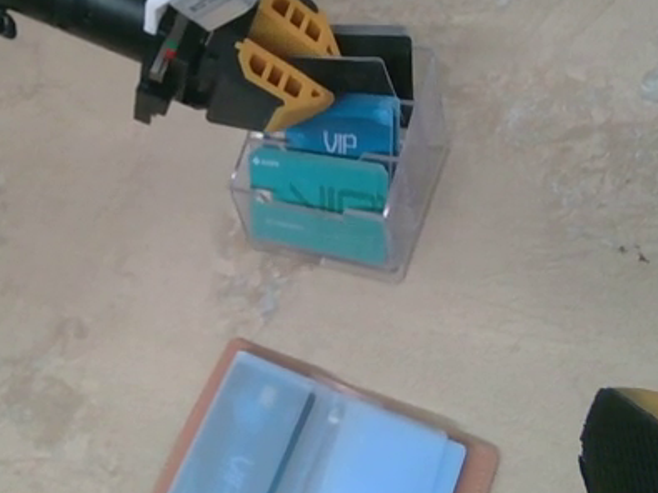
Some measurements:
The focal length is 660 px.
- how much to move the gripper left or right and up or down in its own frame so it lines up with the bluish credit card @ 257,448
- Left 0.2 centimetres and down 20.6 centimetres
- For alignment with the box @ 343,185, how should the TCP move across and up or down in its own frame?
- Right 4.4 centimetres and down 9.0 centimetres
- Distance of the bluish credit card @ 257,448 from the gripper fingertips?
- 26.9 centimetres
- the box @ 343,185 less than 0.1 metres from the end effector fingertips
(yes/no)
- No
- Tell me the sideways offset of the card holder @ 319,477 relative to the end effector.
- Right 2.8 centimetres
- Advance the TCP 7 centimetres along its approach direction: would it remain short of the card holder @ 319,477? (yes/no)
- Yes
